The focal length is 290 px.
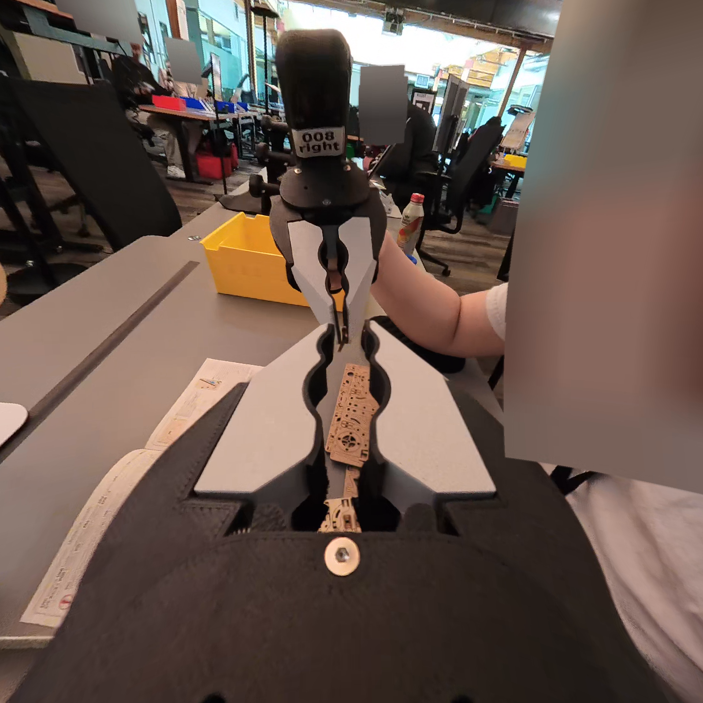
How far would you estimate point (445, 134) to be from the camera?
62.45 inches

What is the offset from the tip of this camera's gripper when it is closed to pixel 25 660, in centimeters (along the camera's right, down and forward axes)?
(-21.5, 21.9, 4.3)

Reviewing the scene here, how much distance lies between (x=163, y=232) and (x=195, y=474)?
1193 millimetres

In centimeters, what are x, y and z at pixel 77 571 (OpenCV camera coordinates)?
(-21.3, 17.1, 22.9)

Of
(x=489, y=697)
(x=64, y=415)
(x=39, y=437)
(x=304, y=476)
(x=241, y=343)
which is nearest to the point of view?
(x=489, y=697)

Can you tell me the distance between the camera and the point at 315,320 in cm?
55.8

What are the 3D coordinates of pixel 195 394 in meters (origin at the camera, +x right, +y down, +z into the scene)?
(-0.204, 0.056, 0.385)

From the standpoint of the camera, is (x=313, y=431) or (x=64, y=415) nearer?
(x=313, y=431)

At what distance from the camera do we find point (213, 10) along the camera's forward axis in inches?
182.66

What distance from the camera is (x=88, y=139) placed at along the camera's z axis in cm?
76.3

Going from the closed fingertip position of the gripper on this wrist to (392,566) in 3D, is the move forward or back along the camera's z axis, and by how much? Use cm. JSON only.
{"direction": "back", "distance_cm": 10.4}

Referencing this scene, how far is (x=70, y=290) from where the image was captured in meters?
0.52

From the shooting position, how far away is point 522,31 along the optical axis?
4481 millimetres

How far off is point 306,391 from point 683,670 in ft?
1.17

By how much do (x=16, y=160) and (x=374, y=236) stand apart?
2616mm

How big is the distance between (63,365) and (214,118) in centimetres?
419.9

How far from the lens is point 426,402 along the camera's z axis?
0.285 feet

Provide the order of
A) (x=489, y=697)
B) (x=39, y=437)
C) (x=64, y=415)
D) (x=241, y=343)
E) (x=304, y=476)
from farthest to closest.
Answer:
(x=241, y=343) > (x=64, y=415) > (x=39, y=437) > (x=304, y=476) > (x=489, y=697)

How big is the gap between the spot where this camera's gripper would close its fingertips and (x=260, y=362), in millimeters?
328

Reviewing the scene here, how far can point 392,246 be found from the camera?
37.6 cm

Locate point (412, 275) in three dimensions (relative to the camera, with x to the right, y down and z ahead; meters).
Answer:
(0.083, -0.104, 0.401)

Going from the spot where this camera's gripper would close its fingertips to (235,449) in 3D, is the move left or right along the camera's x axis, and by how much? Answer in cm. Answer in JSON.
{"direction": "left", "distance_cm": 2.8}

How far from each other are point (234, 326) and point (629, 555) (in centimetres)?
55.3

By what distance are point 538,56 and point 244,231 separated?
283.51 inches

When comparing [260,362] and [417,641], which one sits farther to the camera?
[260,362]

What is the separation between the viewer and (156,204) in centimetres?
99.9

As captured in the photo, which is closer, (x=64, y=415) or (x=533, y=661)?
(x=533, y=661)
